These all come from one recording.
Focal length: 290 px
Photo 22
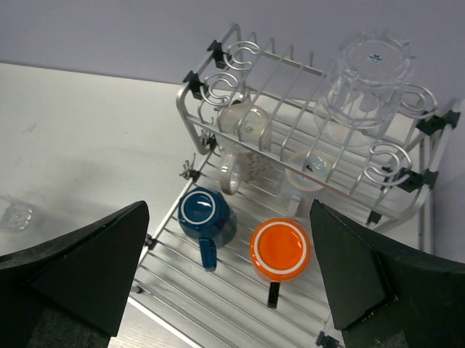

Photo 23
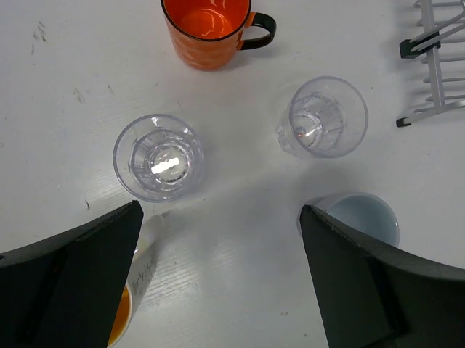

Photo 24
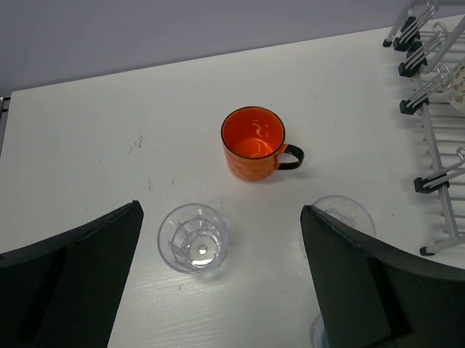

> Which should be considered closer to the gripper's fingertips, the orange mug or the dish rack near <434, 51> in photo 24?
the orange mug
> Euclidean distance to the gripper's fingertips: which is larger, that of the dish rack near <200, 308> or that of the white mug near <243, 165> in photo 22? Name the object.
the dish rack
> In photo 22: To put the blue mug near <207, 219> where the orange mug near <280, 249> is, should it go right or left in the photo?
right
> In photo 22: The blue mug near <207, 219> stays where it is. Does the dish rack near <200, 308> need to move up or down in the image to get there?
up
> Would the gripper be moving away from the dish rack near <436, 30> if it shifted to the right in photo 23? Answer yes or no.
no
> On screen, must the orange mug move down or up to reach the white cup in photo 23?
down
